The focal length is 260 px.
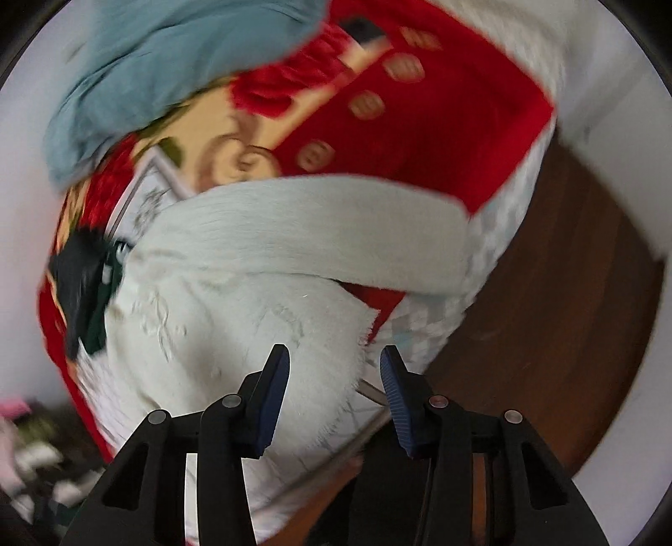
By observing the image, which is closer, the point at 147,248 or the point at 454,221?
the point at 454,221

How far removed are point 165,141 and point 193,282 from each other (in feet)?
1.237

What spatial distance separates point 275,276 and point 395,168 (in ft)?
0.735

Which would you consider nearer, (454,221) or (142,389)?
(454,221)

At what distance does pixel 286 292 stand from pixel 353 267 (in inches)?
3.65

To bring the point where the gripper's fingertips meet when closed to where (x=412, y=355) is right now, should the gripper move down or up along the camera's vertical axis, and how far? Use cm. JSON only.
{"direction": "down", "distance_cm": 6.2}

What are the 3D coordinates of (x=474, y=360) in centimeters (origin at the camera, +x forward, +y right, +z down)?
(70.3, 43.7, 25.6)

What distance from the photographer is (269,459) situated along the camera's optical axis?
1.024 feet

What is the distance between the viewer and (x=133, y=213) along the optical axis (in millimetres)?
435

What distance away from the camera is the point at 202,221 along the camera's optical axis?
0.354 m

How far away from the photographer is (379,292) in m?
0.298

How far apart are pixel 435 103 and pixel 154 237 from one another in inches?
21.61

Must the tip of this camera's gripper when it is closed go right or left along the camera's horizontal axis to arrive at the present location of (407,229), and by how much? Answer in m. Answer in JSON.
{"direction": "right", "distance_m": 0.083}

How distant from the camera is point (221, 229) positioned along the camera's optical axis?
1.132 ft

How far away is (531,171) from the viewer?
30.4cm

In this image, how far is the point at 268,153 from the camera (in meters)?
0.373

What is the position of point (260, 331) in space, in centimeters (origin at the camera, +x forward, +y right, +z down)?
(33.3, -10.5, 7.1)

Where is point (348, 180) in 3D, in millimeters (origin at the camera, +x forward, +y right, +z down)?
(322, 14, -132)

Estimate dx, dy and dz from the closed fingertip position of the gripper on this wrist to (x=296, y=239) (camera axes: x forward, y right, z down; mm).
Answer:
(191, -54, -88)

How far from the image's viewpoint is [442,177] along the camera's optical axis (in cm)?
31.7

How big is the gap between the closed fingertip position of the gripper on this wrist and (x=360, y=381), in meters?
0.191

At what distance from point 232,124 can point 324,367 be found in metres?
0.460

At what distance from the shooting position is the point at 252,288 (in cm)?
33.9

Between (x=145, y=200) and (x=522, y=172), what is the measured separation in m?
0.732
